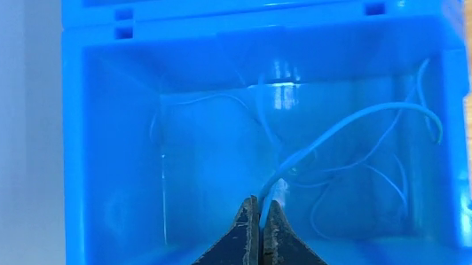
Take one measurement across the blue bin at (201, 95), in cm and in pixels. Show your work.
True size ≈ 23.8 cm
Opposite edges: (65, 153), (465, 139)
Size in pixels = √((465 − 65)² + (153 − 139)²) = 400 px
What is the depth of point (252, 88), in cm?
31.1
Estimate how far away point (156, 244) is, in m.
0.295
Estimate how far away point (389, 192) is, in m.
0.294
